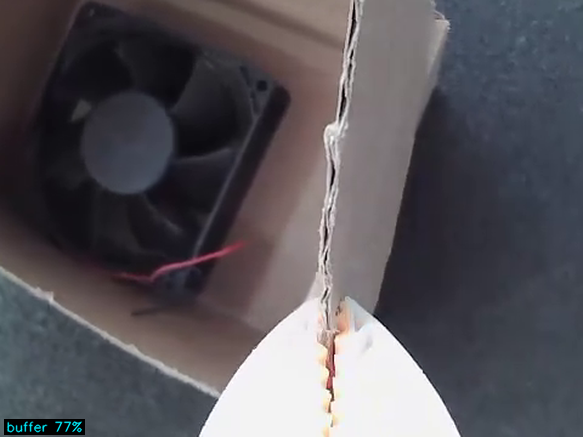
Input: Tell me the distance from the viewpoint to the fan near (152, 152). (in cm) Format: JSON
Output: {"result_cm": 26.1}
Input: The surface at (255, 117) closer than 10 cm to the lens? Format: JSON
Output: {"result": false}
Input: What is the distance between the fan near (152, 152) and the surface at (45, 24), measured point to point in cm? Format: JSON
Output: {"result_cm": 8.4}
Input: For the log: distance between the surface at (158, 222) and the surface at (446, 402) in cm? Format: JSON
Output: {"result_cm": 14.0}
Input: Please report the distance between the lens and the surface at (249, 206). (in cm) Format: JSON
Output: {"result_cm": 27.8}
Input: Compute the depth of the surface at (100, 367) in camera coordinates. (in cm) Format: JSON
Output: {"result_cm": 29.0}
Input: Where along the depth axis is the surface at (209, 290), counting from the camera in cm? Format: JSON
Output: {"result_cm": 28.0}
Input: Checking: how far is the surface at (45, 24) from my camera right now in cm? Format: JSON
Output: {"result_cm": 27.2}
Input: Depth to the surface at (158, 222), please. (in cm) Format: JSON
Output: {"result_cm": 26.9}
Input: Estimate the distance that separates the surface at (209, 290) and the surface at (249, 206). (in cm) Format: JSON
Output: {"result_cm": 3.9}
